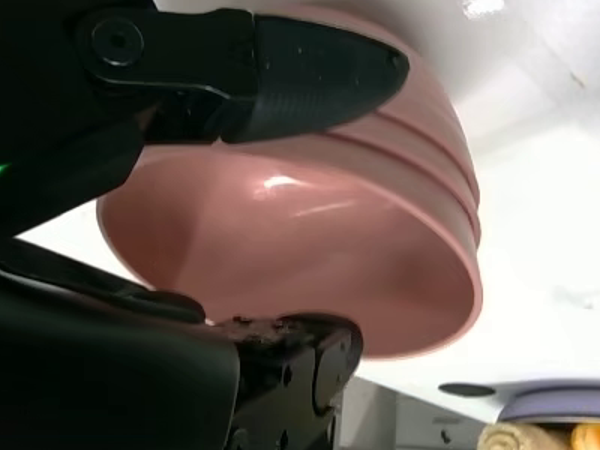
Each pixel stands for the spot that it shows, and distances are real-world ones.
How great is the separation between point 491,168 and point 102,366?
0.860ft

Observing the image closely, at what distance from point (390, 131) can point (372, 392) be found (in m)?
1.808

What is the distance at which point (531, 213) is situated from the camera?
0.334m

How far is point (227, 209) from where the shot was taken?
22.5 centimetres

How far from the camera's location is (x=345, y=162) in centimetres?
13.5

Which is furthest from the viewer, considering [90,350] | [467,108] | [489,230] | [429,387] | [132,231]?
[429,387]

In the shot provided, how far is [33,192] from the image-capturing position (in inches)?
3.29

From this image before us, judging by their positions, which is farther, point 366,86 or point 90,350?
point 366,86

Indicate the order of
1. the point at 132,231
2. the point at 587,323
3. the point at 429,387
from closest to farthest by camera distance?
the point at 132,231 → the point at 587,323 → the point at 429,387

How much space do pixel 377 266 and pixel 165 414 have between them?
15.4 cm

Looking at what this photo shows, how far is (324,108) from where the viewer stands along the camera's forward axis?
107 mm

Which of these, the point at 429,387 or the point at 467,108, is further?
the point at 429,387

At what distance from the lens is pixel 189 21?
0.091m

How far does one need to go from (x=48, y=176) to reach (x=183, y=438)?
41 millimetres

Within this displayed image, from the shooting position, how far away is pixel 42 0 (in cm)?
8.0

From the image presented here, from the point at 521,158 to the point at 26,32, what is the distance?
0.834 feet

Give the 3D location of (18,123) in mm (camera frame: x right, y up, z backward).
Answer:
(-37, 13, -75)

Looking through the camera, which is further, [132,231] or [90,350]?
[132,231]

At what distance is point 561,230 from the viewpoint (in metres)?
0.344

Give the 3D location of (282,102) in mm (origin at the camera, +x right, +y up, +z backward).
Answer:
(-3, 21, -100)

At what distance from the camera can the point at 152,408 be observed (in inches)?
2.92

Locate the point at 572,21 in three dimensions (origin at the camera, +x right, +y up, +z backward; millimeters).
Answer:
(94, 71, -208)

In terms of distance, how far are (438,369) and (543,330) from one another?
141 millimetres
